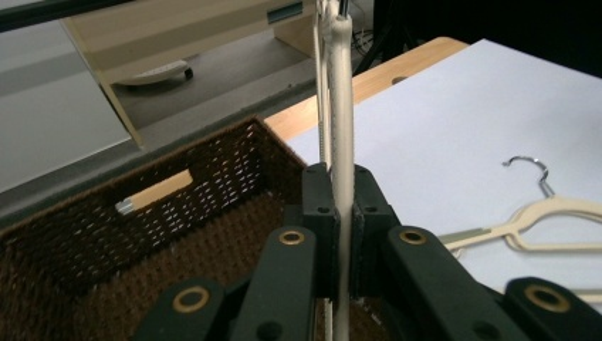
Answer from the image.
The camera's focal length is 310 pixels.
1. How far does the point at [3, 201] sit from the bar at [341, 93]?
168 cm
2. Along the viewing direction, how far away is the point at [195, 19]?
131 cm
